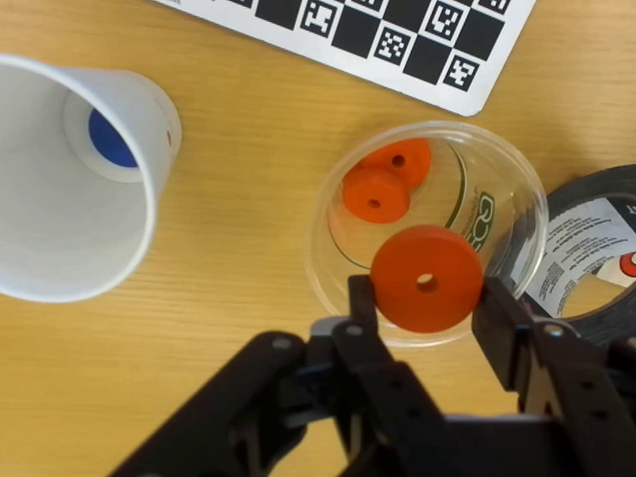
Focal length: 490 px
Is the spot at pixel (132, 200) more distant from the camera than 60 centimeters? No
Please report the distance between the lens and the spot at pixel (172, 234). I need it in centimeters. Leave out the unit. 29.9
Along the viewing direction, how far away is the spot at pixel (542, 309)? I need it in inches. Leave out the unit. 11.1
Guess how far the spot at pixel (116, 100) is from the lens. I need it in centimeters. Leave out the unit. 17.8
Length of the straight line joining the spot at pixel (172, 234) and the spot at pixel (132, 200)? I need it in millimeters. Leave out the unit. 42
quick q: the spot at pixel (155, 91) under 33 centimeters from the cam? Yes
